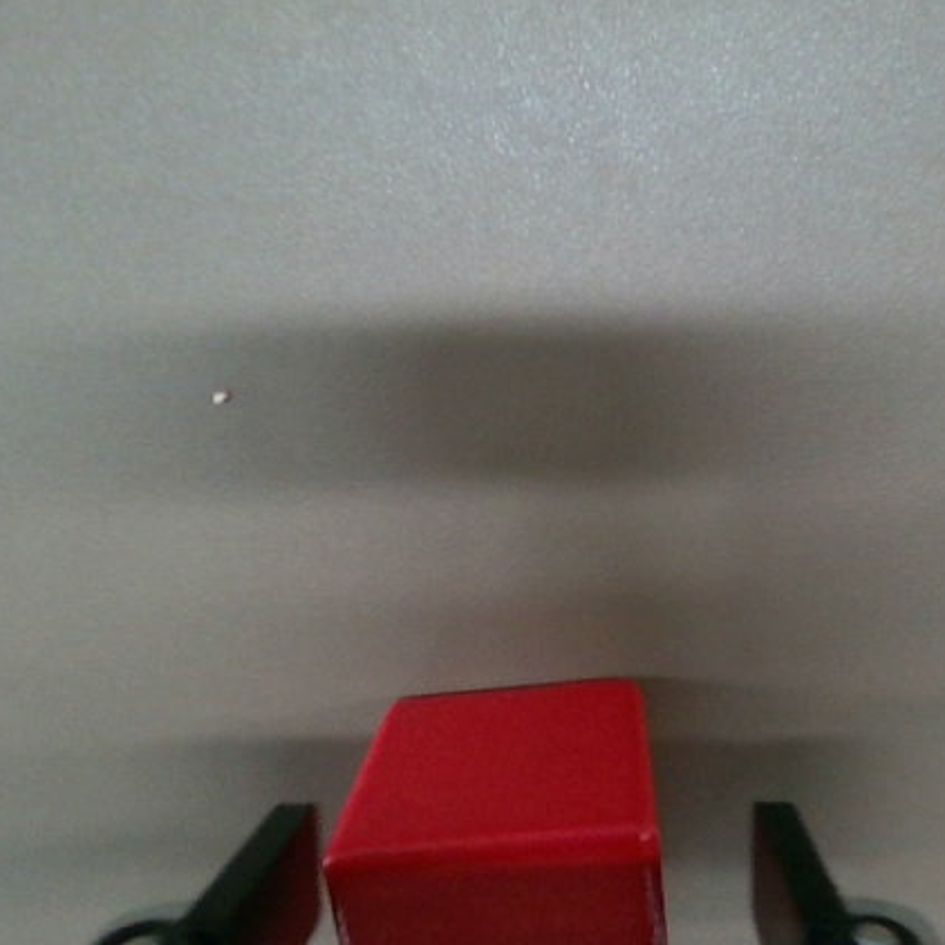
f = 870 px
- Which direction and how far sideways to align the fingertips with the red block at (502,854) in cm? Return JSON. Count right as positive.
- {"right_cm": -0.2}
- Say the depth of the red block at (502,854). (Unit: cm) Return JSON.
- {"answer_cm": 12.7}
